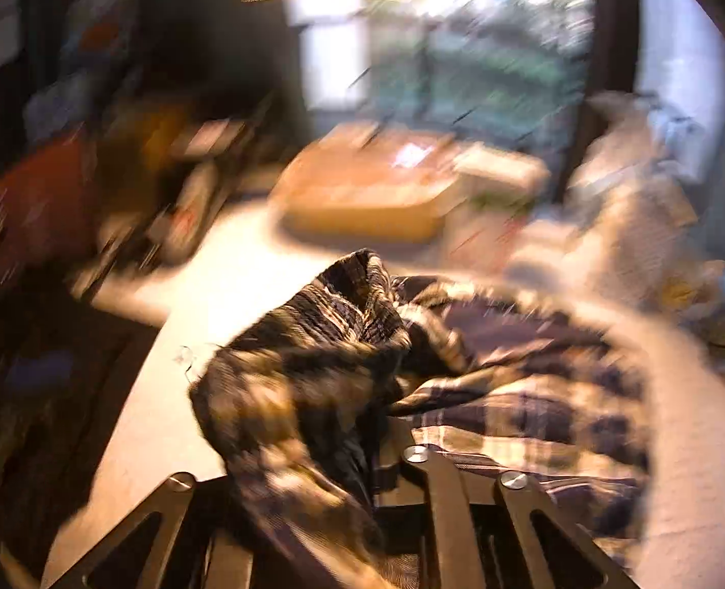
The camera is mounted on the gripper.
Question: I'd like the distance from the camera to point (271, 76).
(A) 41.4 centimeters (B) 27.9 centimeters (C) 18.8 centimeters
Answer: B

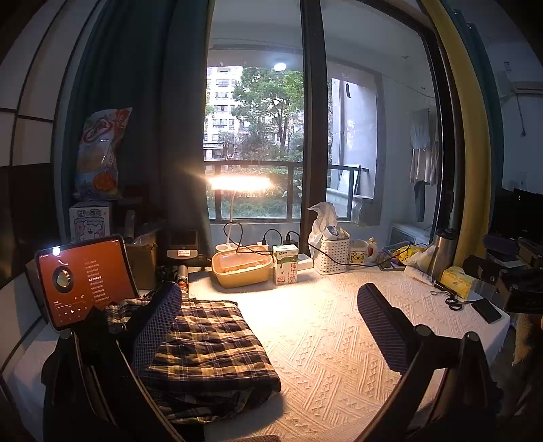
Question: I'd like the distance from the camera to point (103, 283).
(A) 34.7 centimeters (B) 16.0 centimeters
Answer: A

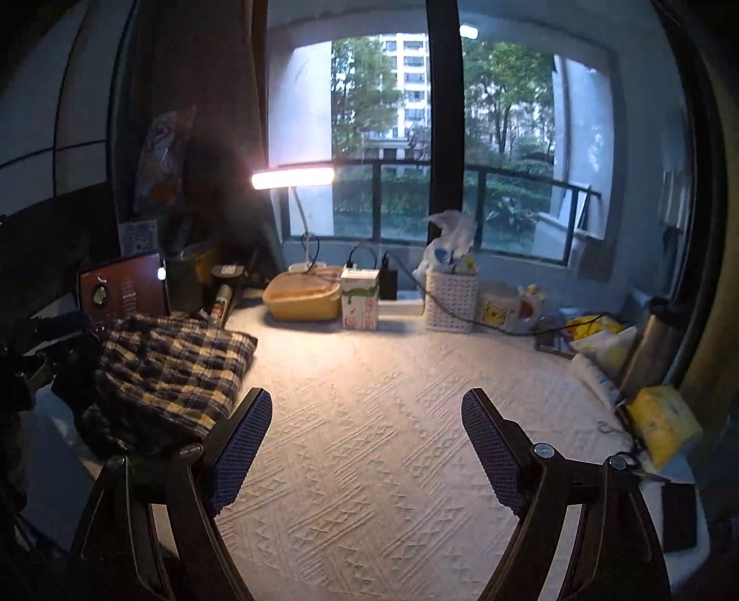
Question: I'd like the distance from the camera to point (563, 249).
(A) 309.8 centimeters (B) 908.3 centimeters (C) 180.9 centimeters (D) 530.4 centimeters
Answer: C

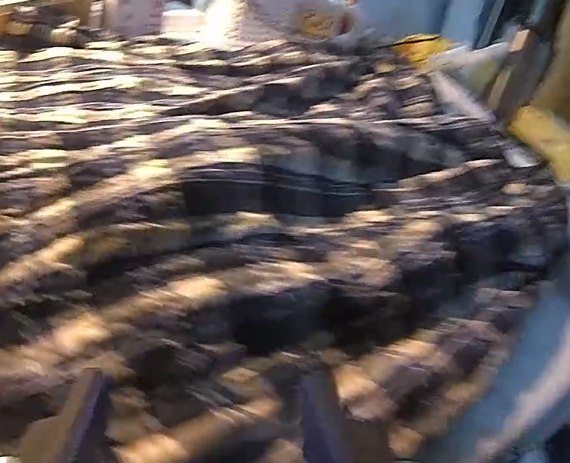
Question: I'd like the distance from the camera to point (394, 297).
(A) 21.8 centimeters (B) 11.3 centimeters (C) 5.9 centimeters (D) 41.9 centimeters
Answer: A

